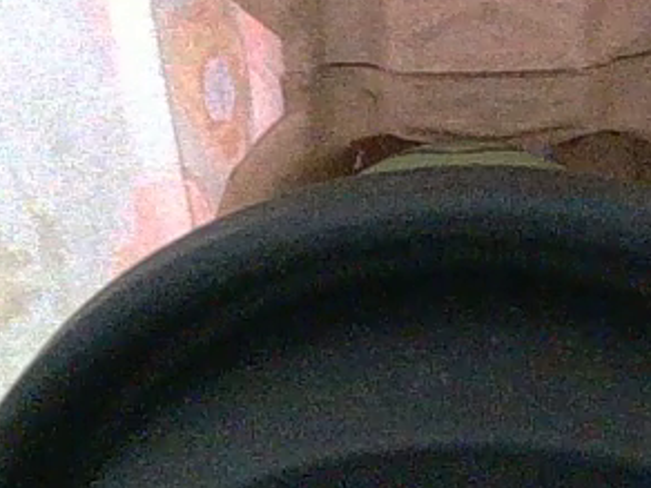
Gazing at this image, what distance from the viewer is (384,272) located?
73 mm

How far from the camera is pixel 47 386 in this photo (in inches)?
2.97

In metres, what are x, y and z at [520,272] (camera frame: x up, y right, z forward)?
(-0.002, 0.017, 0.073)

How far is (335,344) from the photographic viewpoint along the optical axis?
7.0 centimetres

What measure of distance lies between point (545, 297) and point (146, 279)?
33 mm

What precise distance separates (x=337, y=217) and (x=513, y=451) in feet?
0.077

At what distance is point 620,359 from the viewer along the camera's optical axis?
6.6 cm

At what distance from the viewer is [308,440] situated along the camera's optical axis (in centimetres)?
6.2

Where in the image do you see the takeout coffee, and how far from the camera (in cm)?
(475, 453), 5.8 cm

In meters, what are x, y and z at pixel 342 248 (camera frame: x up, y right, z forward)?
(0.000, 0.001, 0.071)

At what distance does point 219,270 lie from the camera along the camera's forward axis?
72 millimetres

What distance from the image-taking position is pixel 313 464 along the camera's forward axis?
0.197 feet

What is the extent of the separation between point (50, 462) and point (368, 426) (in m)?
0.033

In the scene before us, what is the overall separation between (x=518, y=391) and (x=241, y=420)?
0.069 ft

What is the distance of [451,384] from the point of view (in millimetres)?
63
